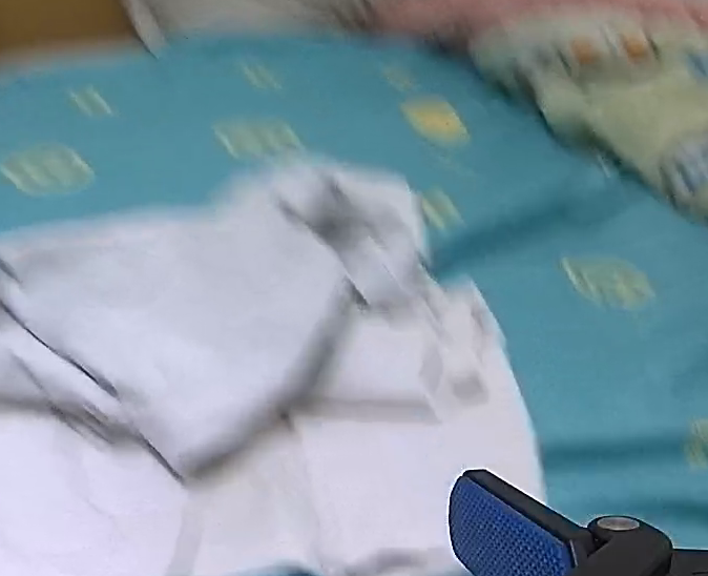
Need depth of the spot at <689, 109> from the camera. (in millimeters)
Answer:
720 millimeters
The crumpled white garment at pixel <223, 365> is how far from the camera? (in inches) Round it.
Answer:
14 inches
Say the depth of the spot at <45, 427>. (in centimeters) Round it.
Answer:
36 centimeters
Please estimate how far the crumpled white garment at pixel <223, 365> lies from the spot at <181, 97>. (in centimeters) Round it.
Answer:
55 centimeters
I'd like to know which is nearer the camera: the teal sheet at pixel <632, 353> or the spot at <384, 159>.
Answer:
The teal sheet at pixel <632, 353>
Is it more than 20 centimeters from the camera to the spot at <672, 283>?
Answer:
Yes
